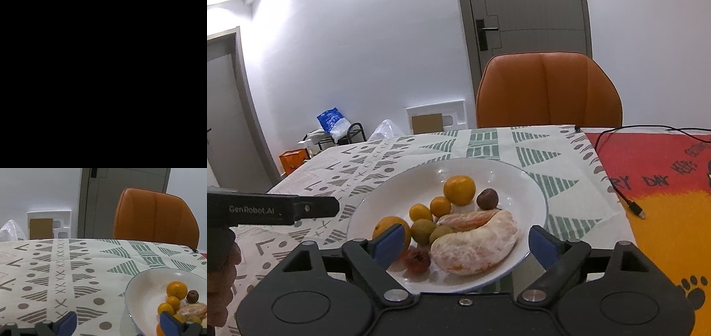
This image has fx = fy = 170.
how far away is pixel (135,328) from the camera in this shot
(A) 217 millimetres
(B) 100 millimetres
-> A
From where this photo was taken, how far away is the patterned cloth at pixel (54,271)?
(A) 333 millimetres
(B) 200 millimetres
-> A
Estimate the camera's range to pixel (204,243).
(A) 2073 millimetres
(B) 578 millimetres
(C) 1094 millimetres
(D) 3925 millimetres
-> C
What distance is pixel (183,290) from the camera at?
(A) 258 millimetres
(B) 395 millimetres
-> A
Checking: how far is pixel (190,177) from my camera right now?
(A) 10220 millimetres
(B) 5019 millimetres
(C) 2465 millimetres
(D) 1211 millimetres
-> D
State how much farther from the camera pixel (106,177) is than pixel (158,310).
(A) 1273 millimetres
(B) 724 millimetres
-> A
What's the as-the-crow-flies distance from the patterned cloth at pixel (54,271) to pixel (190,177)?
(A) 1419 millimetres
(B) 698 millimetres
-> A
